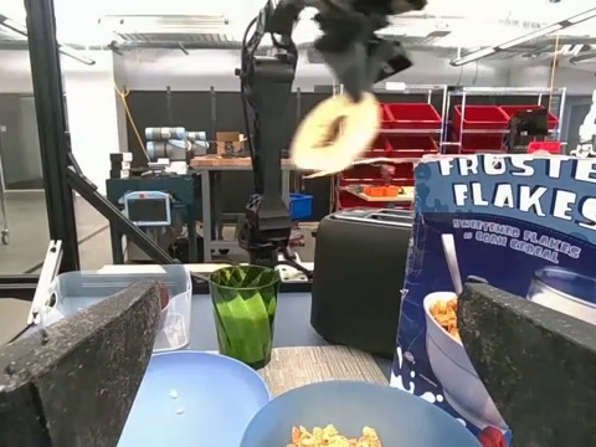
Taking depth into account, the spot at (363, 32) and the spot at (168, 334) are 44.2 cm apart.
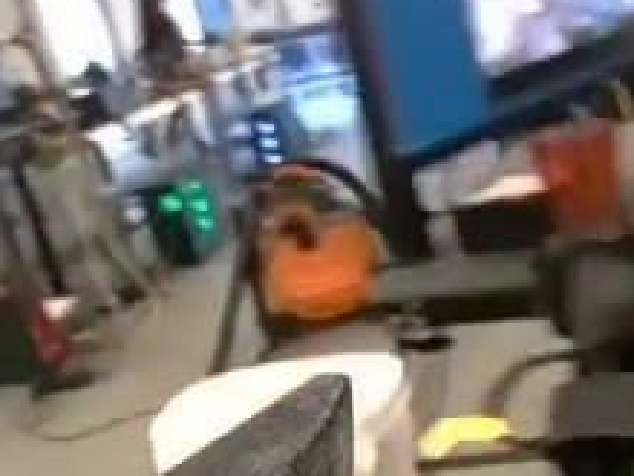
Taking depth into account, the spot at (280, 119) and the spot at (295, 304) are 174.3 cm apart.
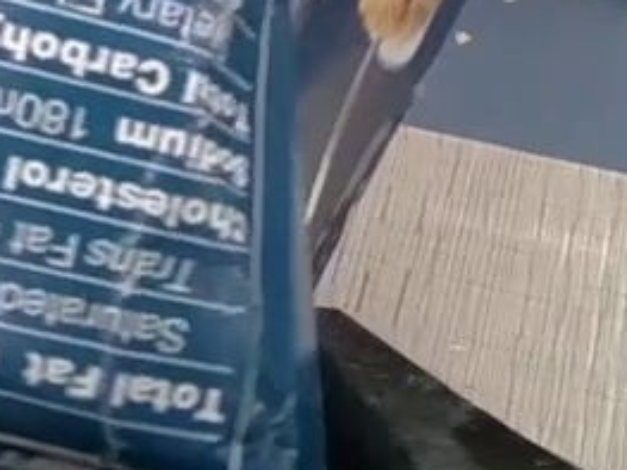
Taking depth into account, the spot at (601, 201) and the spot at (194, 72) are 39.8 cm apart.
